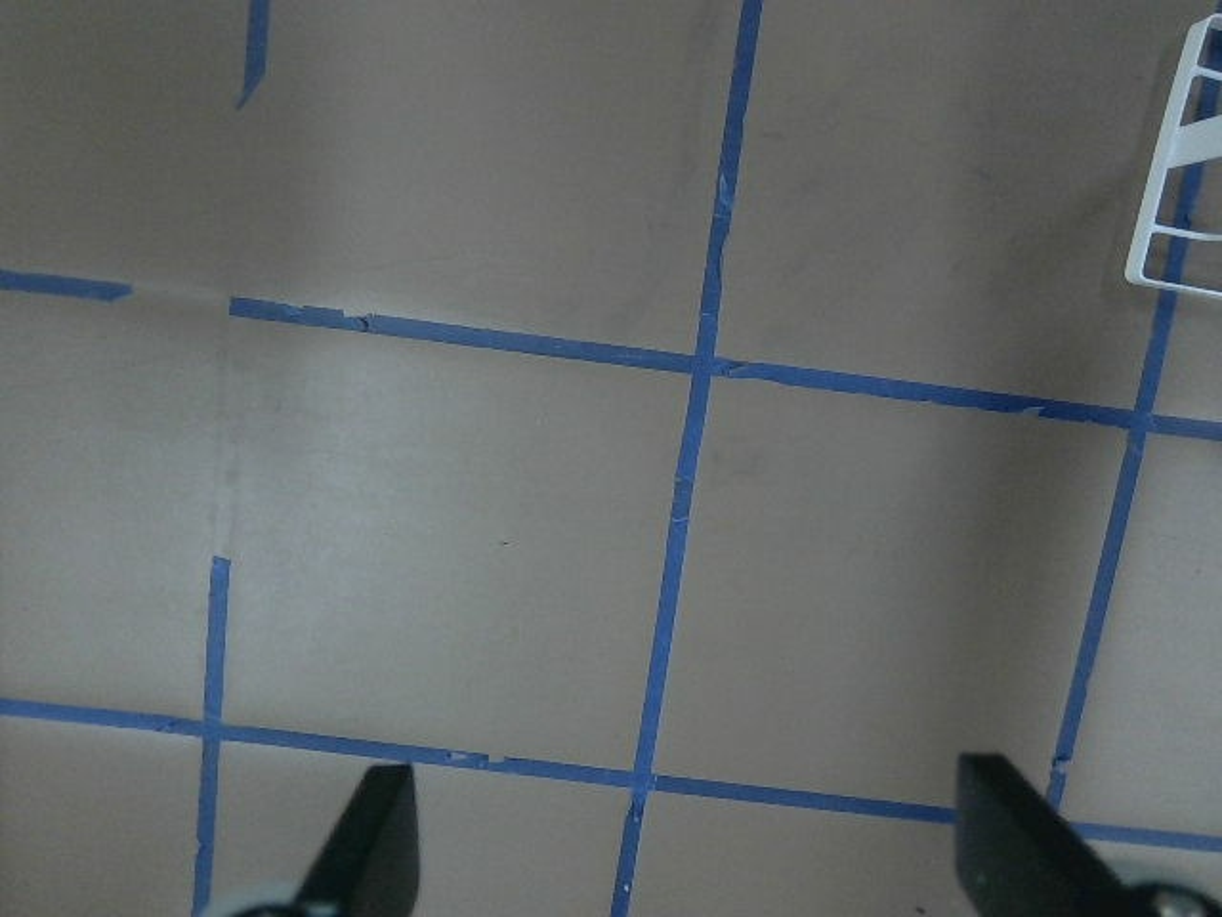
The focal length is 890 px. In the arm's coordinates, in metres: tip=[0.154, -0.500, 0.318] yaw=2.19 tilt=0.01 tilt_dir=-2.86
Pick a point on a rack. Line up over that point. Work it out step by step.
Rack: at (1184, 190)
Where the gripper would land: (637, 505)
Error right in the picture ≈ 0.282 m
Error up in the picture ≈ 0.160 m
Picture right, in the arm's axes = (cos(yaw), sin(yaw)) = (cos(2.19), sin(2.19)) = (-0.580, 0.814)
Picture up, in the arm's axes = (-sin(yaw), cos(yaw)) = (-0.814, -0.580)
Move = error right · picture right + error up · picture up = 0.282 · (-0.580, 0.814) + 0.160 · (-0.814, -0.580) = (-0.294, 0.137) m
Target = tip + move = (0.154, -0.500) + (-0.294, 0.137) = (-0.140, -0.363) m
Distance to move = √((-0.294)² + 0.137²) = 0.324 m
Lined up already (within 0.02 m)? 0.324 ≥ 0.02, so no
